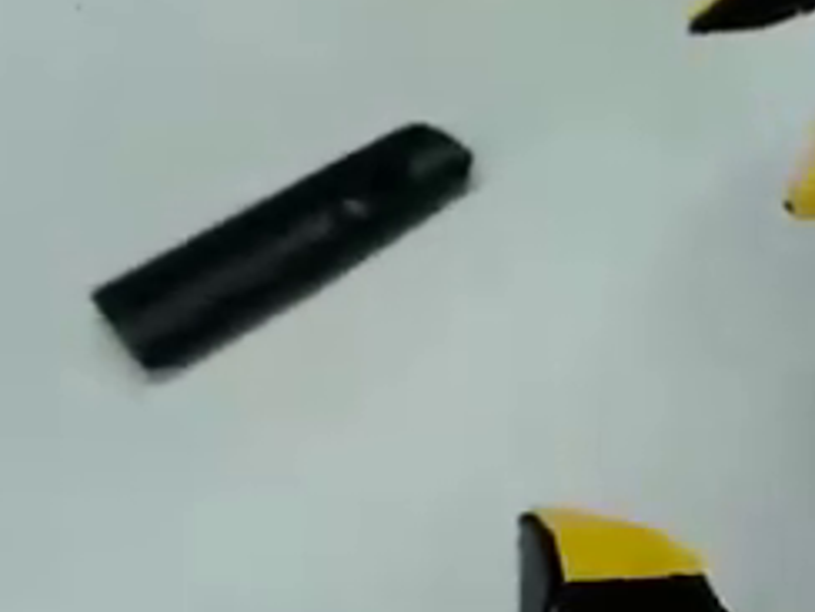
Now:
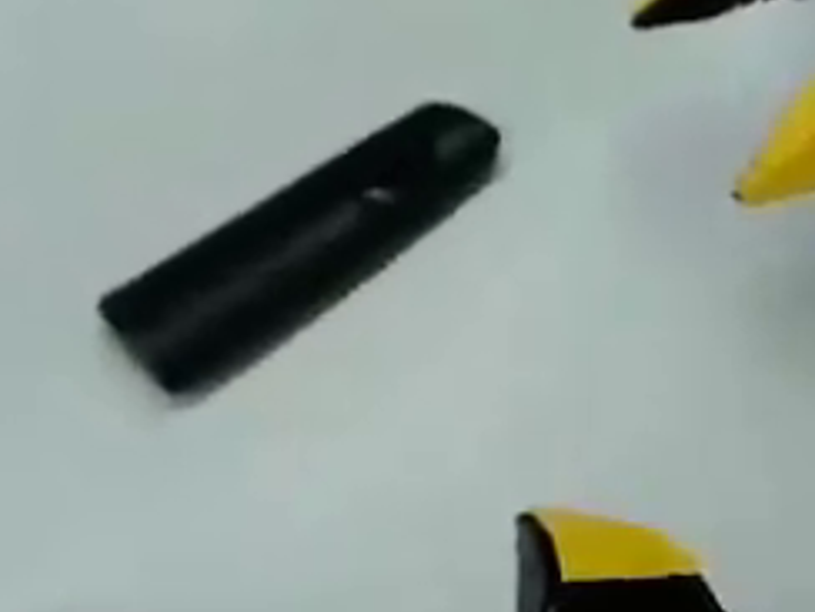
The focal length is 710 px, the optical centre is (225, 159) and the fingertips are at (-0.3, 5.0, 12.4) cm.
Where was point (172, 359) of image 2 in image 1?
[163, 349]
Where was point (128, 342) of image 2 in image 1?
[122, 332]
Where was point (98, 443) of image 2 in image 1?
[91, 434]
